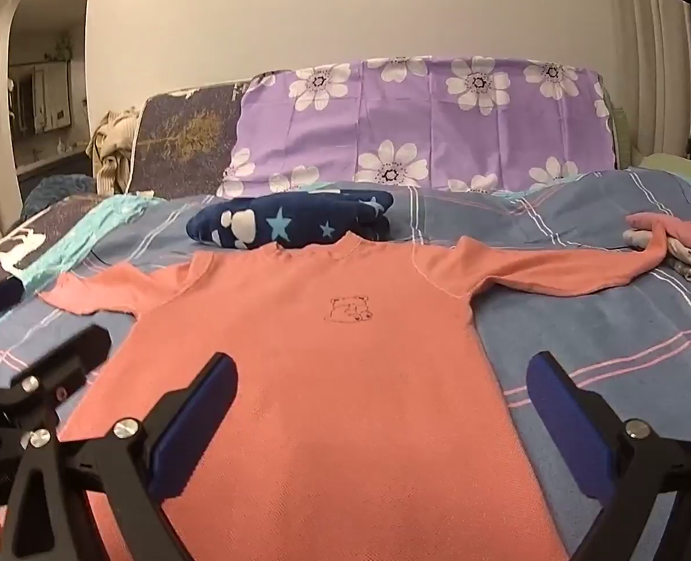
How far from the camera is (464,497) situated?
0.17 m

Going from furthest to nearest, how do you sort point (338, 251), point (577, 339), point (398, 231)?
point (398, 231), point (338, 251), point (577, 339)

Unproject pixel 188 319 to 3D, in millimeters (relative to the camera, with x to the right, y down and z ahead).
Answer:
(-182, 47, 377)

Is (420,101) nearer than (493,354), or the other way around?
(493,354)

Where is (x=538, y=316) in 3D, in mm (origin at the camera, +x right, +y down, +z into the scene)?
(190, 39, 312)

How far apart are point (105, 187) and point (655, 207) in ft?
5.96

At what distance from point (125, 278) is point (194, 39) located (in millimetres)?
1295

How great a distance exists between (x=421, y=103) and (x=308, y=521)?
47.73 inches

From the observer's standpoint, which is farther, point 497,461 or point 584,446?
point 497,461

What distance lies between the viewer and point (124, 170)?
124.8 cm

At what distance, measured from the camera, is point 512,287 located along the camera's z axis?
1.178ft

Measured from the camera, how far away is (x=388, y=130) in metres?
1.11

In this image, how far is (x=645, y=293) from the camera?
279 mm

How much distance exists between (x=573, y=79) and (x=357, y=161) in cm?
90.4

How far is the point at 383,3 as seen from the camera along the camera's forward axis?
105.8 centimetres

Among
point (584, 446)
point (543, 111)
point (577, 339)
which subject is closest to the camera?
point (584, 446)

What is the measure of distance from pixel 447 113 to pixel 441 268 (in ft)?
2.89

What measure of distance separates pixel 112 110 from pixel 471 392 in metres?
1.94

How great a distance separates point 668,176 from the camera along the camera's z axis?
1.891 ft

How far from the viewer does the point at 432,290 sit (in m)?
0.38

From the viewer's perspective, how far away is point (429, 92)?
3.530 ft

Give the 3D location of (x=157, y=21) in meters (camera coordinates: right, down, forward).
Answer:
(-0.946, -1.191, 1.151)

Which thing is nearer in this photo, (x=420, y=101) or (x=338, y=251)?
(x=338, y=251)
